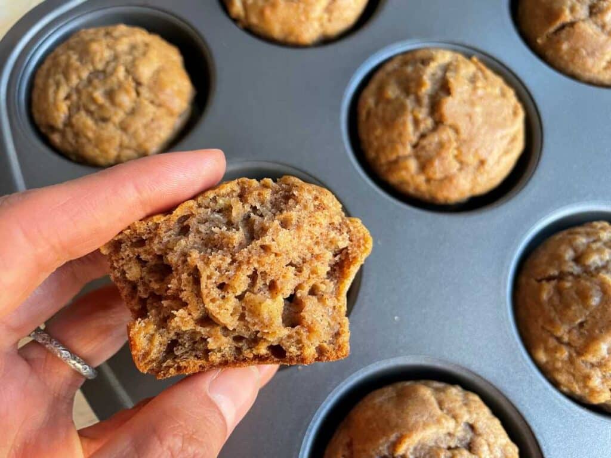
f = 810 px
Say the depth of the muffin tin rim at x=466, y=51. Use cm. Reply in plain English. Along the camera's viewing axis, the muffin tin rim at x=466, y=51 is 27.7 cm out.
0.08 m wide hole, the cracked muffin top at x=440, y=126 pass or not Yes.
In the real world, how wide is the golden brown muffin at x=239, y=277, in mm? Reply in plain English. Edge to edge, the golden brown muffin at x=239, y=277 spans 62 mm.
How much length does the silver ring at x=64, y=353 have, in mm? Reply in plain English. The real-world length of the silver ring at x=64, y=353 comes to approximately 23 mm.
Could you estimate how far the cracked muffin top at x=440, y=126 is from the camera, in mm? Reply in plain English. Seen from the camera, the cracked muffin top at x=440, y=126 lies at a depth of 259 mm.
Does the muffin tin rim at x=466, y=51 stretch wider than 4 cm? Yes.
